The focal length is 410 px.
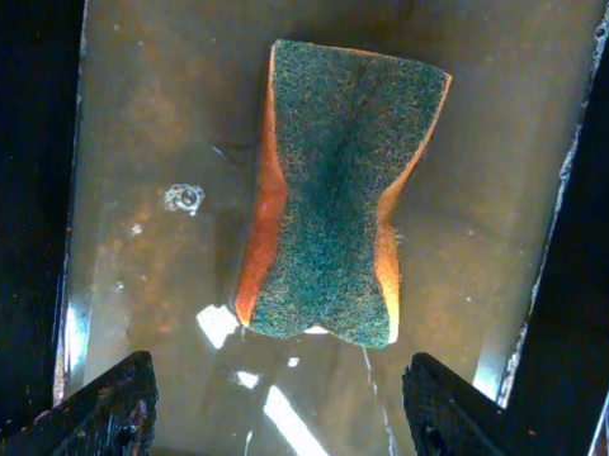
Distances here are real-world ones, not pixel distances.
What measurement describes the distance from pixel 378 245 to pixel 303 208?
0.075ft

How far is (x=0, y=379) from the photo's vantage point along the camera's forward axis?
12.5cm

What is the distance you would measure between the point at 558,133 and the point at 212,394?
0.159m

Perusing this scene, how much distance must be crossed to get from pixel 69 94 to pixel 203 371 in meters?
0.112

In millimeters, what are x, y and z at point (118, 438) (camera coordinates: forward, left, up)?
(78, 37, -41)

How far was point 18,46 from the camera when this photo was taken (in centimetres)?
10.8

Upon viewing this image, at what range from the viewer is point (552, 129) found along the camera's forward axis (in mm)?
147

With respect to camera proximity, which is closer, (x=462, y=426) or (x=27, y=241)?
(x=462, y=426)

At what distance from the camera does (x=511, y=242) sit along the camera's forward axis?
153mm

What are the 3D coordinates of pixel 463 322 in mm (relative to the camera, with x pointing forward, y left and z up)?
(158, -59, -35)

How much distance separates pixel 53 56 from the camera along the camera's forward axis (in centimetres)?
12.3

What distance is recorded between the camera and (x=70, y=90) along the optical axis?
13.4 cm

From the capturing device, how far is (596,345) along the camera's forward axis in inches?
5.16

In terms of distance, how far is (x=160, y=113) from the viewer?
141mm

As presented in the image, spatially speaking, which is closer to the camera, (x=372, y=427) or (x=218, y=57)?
(x=218, y=57)

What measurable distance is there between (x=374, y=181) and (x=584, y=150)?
0.276 feet

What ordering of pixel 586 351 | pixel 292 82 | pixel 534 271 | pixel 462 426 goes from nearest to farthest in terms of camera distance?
pixel 462 426
pixel 292 82
pixel 586 351
pixel 534 271

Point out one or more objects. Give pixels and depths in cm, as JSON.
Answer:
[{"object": "sponge", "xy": [334, 190], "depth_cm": 11.5}]
